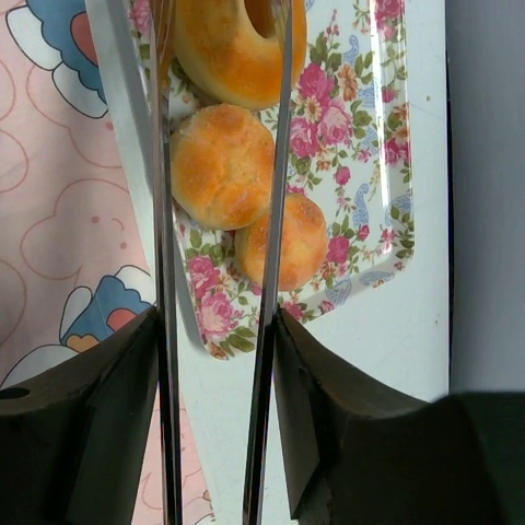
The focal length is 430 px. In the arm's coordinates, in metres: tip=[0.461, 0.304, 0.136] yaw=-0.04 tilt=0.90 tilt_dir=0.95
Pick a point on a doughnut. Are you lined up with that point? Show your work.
Doughnut: pixel (225, 43)
Going straight down, the gripper lands at: (108, 267)
Gap right in the picture: about 0.049 m
Gap up in the picture: about 0.116 m
Picture right, in the arm's axes = (cos(yaw), sin(yaw)) = (cos(-0.04), sin(-0.04)) = (0.999, -0.040)
Picture up, in the arm's axes = (-sin(yaw), cos(yaw)) = (0.040, 0.999)
Move = gap right * picture right + gap up * picture up = 0.049 * (0.999, -0.040) + 0.116 * (0.040, 0.999) = (0.054, 0.114) m
Target = tip + move = (0.461, 0.304) + (0.054, 0.114) = (0.515, 0.418) m
Distance to move = sqrt(0.054^2 + 0.114^2) = 0.126 m
Lined up (within 0.02 m)? 0.126 >= 0.02, so no
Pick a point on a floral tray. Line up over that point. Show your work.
Floral tray: pixel (349, 128)
Going straight down, the gripper lands at: (108, 267)
Gap right in the picture: about 0.182 m
Gap up in the picture: about 0.090 m
Picture right, in the arm's axes = (cos(yaw), sin(yaw)) = (cos(-0.04), sin(-0.04)) = (0.999, -0.040)
Picture up, in the arm's axes = (-sin(yaw), cos(yaw)) = (0.040, 0.999)
Move = gap right * picture right + gap up * picture up = 0.182 * (0.999, -0.040) + 0.090 * (0.040, 0.999) = (0.185, 0.083) m
Target = tip + move = (0.461, 0.304) + (0.185, 0.083) = (0.646, 0.387) m
Distance to move = sqrt(0.185^2 + 0.083^2) = 0.203 m
Lined up to begin with (within 0.02 m)? 0.203 >= 0.02, so no
